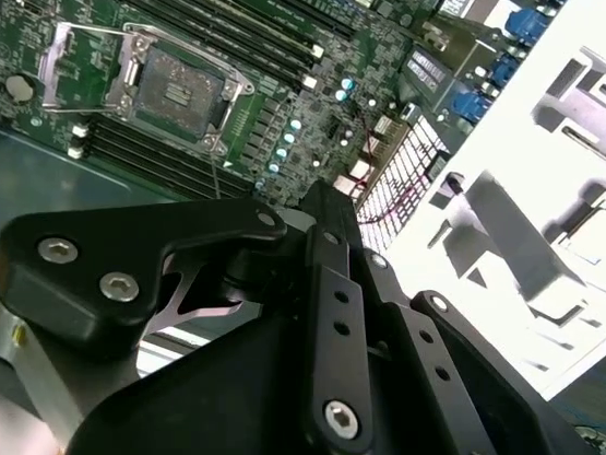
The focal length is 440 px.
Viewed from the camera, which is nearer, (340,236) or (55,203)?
(340,236)

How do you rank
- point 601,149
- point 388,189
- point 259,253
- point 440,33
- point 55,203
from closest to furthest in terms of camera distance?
point 259,253 < point 440,33 < point 388,189 < point 55,203 < point 601,149

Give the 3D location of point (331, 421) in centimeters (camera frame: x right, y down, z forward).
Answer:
(0.4, 2.8, 6.2)

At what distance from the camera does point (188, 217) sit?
9.9 centimetres

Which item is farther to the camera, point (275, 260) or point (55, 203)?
point (55, 203)

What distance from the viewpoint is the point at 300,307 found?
9.1 cm

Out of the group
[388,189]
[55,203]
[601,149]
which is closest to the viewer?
[388,189]

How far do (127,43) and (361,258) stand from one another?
0.273 metres

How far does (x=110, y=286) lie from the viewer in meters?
0.072

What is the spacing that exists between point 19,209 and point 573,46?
13.13 inches

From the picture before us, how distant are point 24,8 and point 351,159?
26.2cm

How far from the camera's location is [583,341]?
48.8cm

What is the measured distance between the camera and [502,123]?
0.192m

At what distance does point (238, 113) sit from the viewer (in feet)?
1.126

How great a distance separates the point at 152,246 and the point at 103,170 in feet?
1.055

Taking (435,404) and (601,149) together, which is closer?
(435,404)

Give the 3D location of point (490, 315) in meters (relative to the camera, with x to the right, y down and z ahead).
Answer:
(0.203, 0.095, 0.470)

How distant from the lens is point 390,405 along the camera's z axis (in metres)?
0.080

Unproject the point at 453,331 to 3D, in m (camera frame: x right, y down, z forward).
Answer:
(0.038, 0.026, 0.109)

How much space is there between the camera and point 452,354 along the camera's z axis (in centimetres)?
10.7

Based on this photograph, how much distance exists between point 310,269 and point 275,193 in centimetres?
28.3

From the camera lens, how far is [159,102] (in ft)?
1.106

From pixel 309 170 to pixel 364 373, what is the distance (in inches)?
11.88
